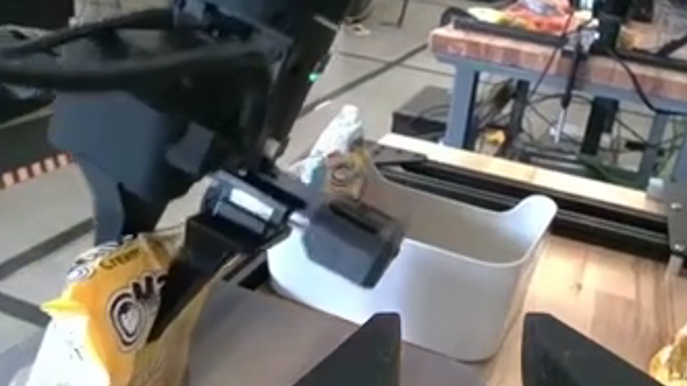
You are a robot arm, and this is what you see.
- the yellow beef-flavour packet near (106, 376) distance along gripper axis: 13.7 cm
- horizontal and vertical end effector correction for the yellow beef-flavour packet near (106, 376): left 13.3 cm / down 9.3 cm
